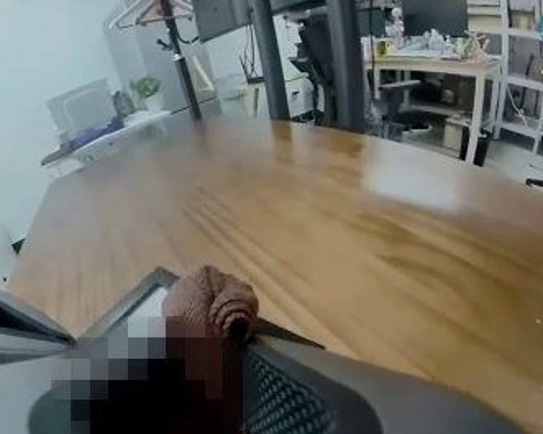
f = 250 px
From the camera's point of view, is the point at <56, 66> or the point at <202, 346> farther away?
The point at <56, 66> is farther.
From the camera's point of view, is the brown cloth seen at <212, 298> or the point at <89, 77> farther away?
The point at <89, 77> is farther.
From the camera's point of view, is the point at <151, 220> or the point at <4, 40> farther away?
The point at <4, 40> is farther.
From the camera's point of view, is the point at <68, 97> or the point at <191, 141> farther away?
The point at <68, 97> is farther.
